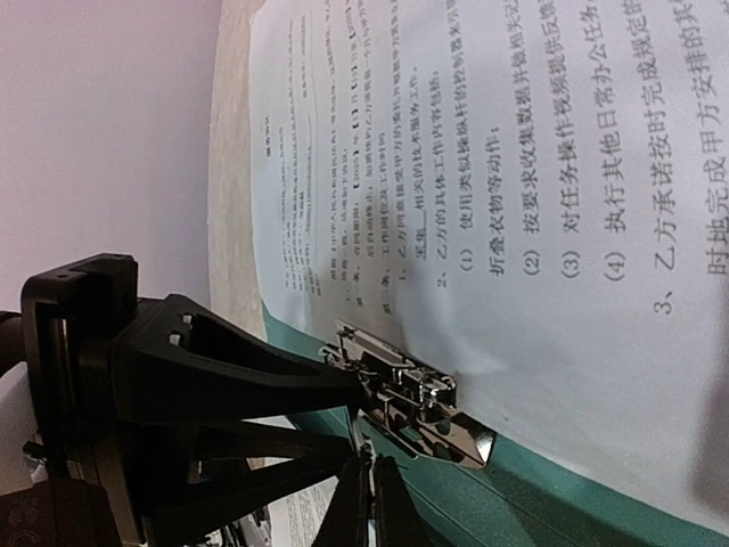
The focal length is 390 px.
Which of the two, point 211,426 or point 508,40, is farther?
point 211,426

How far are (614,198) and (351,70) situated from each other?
10.8cm

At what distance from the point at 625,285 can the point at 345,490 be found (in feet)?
0.229

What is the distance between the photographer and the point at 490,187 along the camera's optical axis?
0.085 metres

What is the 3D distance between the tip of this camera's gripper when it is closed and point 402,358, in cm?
3.6

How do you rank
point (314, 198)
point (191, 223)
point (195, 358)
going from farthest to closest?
1. point (191, 223)
2. point (314, 198)
3. point (195, 358)

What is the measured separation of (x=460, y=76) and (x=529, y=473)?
102 millimetres

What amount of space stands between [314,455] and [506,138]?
0.120m

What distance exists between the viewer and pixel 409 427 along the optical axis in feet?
0.362

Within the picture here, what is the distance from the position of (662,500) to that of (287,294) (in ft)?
0.630

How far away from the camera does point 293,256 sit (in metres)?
0.195

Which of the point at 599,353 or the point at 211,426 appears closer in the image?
the point at 599,353

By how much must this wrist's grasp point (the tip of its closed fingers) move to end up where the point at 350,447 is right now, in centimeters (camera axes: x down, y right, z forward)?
(1.4, -0.9, 4.3)

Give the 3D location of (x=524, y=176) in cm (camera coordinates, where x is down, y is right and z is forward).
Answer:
(-2.1, 3.3, 7.7)

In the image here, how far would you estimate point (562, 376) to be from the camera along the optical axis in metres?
0.074

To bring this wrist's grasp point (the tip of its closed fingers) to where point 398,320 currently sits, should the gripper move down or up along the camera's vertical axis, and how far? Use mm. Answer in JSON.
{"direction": "up", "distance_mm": 37}

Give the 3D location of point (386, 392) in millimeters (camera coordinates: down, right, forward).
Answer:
(38, 5, 118)

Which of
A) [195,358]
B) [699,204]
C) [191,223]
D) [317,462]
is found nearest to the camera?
[699,204]

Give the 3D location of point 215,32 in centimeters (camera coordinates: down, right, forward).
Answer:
(-38.7, -25.2, 50.4)

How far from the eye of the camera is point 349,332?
0.147 m

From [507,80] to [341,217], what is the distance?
0.087 meters

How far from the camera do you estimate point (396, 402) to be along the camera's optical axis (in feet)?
0.375

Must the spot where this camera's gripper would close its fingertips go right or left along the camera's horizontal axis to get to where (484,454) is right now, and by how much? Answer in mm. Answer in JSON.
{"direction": "right", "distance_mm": 29}

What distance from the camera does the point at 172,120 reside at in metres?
0.512

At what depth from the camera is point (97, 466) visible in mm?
80

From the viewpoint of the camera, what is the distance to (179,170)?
0.540 m

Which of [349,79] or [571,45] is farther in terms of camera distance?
[349,79]
